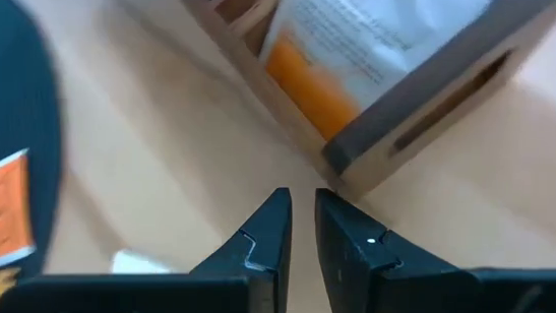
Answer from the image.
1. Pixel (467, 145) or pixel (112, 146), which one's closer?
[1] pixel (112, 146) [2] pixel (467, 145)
2
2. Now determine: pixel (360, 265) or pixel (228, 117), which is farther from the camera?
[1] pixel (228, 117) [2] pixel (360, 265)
1
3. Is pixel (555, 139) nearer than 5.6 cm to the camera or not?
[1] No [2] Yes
1
